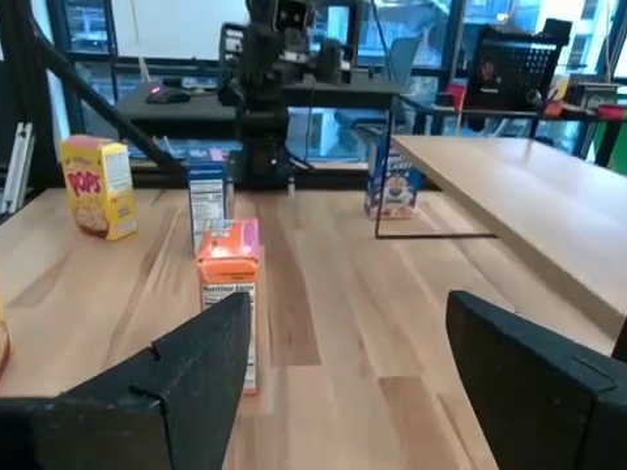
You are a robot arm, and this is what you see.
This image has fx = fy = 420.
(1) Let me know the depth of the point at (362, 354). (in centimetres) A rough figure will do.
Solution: Roughly 38 centimetres.
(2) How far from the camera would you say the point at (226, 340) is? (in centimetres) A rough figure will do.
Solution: It's roughly 8 centimetres from the lens.
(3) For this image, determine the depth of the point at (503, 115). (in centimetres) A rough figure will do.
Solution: The camera is 228 centimetres from the point at (503, 115).
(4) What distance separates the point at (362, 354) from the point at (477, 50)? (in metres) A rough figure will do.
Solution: Just about 2.19 metres.
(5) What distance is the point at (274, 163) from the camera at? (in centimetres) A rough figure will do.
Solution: 76 centimetres or so.
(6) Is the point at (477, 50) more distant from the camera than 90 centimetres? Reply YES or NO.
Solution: YES
